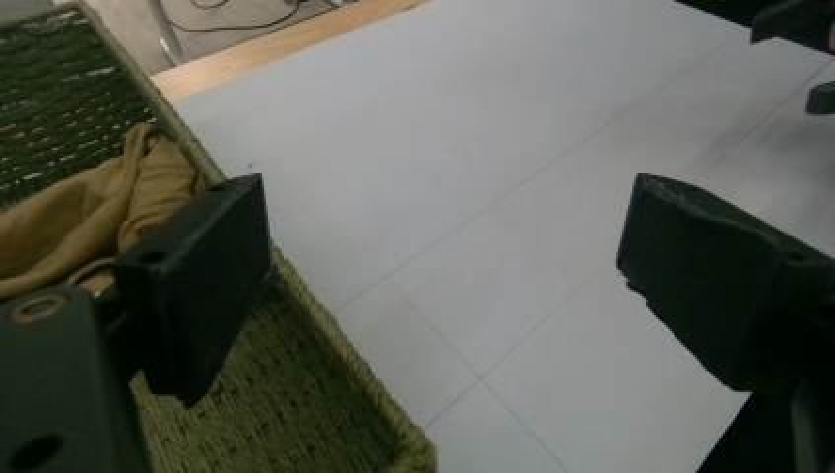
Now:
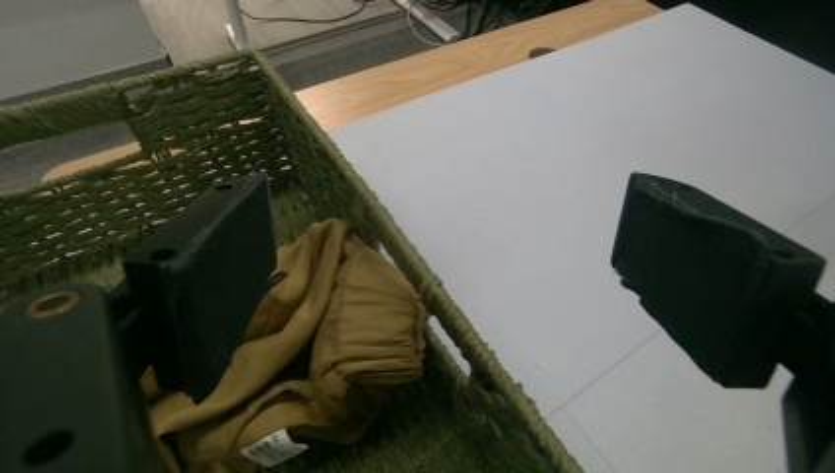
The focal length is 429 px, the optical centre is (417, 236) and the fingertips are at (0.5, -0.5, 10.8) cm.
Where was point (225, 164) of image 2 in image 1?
[85, 117]
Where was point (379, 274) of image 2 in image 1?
[171, 155]
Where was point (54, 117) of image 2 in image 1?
out of view
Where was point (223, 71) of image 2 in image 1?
[53, 23]
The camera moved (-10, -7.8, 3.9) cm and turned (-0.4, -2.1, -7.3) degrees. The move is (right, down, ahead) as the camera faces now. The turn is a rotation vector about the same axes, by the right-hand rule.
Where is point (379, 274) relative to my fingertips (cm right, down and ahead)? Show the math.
Match in image 1: (171, 155)
Lens distortion: small
With the camera's turn undone = (171, 155) rotated by (0.4, 2.1, 7.3) degrees = (203, 124)
Parallax in x = 203 - 379 = -176 px
Pixels from centre = 203 - 417 = -214 px
Depth = (focal length * move right - pixels from centre * move ahead) / parallax = (429 * (-10) - (-214) * 3.9) / (-176) = (-4290 - (-834.6)) / (-176) = -3455.4 / (-176) = 19.6 cm
Right of the camera = (x - centre x) * depth / focal length = (379 - 417) * 19.6 / 429 = -1.7 cm
Down from the camera = (y - centre y) * depth / focal length = (274 - 236) * 19.6 / 429 = 1.7 cm
Offset = (right, down, depth) - fingertips = (-1.7, 1.7, 19.6) - (0.5, -0.5, 10.8) = (-2.2, 2.2, 8.8) cm
Between the fingers? no
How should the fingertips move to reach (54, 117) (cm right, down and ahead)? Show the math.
Match in image 1: out of view, so can't triangulate
Depth ~ 23.0 cm
Right of the camera ~ -19.7 cm
Down from the camera ~ -6.5 cm
Offset = (right, down, depth) - fingertips = (-19.7, -6.5, 23.0) - (0.5, -0.5, 10.8) = (-20.2, -6.0, 12.2) cm
Between the fingers? no
